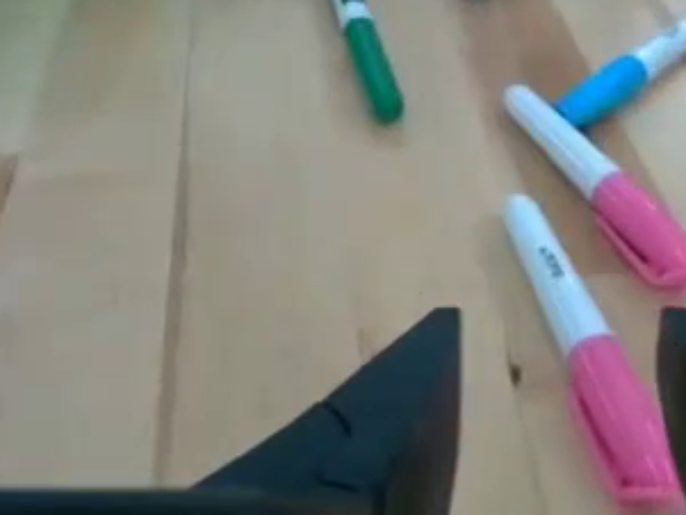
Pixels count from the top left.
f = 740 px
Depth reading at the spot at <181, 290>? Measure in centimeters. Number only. 19.0
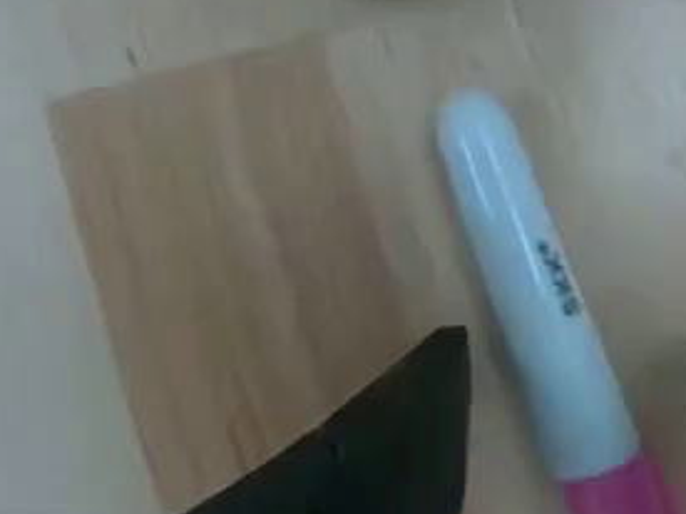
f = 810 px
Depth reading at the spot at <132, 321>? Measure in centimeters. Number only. 11.4
